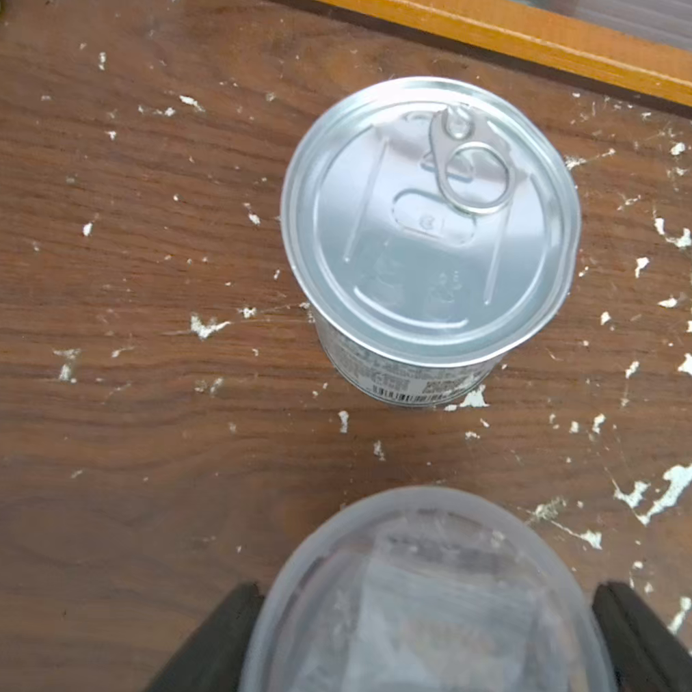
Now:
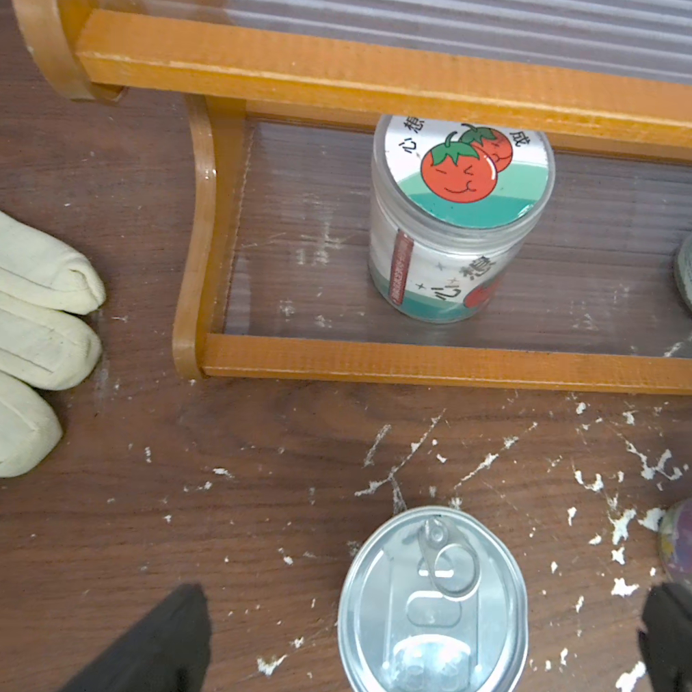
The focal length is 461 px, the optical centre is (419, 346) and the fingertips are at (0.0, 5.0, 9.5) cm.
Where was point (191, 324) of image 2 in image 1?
out of view
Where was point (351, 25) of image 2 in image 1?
out of view
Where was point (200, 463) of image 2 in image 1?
[164, 86]
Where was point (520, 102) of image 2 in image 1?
out of view
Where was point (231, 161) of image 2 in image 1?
out of view
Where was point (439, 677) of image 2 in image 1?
[428, 297]
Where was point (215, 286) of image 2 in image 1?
out of view
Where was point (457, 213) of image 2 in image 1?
out of view
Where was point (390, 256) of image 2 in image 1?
out of view
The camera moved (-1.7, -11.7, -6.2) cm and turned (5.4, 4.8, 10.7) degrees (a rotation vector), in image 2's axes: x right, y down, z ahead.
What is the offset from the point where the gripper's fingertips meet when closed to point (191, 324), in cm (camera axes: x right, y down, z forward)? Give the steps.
Match in image 1: out of view, so can't triangulate
Estimated depth: about 22.9 cm
Right of the camera = (x - centre x) * depth / focal length = (191 - 419) * 22.9 / 461 = -11.3 cm
Down from the camera = (y - centre y) * depth / focal length = (324 - 346) * 22.9 / 461 = -1.1 cm
From the fingertips = (right, down, depth) - fingertips = (-11.3, -1.1, 22.9) - (0.0, 5.0, 9.5) = (-11.3, -6.1, 13.4) cm
Would closing now pinch that exact spot? no
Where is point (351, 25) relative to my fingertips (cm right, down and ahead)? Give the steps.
Match in image 1: out of view, so can't triangulate
Estimated depth: about 15.2 cm
Right of the camera: about -2.3 cm
Down from the camera: about -9.9 cm
From the fingertips = (right, down, depth) - fingertips = (-2.3, -9.9, 15.2) - (0.0, 5.0, 9.5) = (-2.3, -14.9, 5.7) cm
Would closing now pinch that exact spot? no
